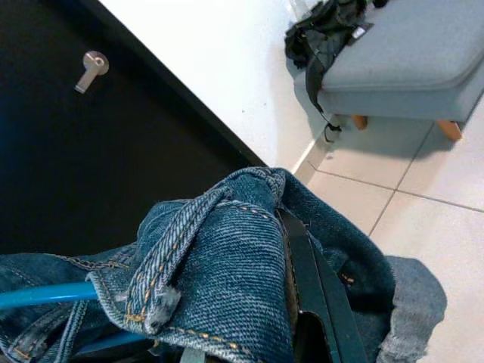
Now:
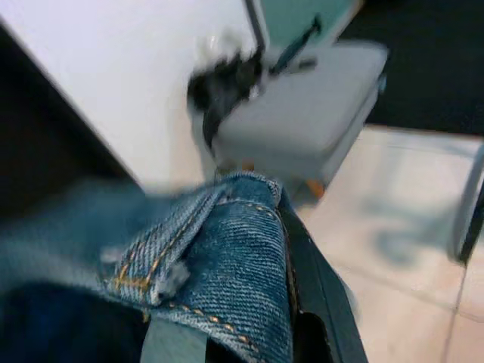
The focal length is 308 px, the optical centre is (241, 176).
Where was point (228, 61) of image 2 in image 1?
[324, 5]
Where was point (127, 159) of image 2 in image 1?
[237, 128]
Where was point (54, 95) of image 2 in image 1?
[168, 80]
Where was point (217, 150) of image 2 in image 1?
[324, 105]
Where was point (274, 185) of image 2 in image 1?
on the gripper
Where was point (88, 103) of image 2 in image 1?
[196, 82]
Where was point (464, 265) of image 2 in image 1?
out of view
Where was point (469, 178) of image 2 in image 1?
out of view
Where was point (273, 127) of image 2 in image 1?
[386, 65]
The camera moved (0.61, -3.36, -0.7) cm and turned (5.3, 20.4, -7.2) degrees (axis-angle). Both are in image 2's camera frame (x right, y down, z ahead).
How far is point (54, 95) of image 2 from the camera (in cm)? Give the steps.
Same point in image 1: (168, 80)
Lens distortion: small
Without the rotation = (168, 80) rotated by (-5.3, -20.4, 7.2) degrees = (54, 81)
Disparity in y = 81 − 95 = -14 px
Pixels from centre = 81 − 176 = -95 px
Depth = (focal length × move down − pixels from centre × move ahead) ÷ disparity = (308 × (-3.36) − (-95) × (-0.7)) ÷ (-14) = (-1034.88 − 66.5) ÷ (-14) = -1101.38 ÷ (-14) = 78.7 cm
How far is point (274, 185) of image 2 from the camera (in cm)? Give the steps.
Same point in image 1: it moves with the camera, so can't triangulate
Depth by eye ≈ 9.8 cm
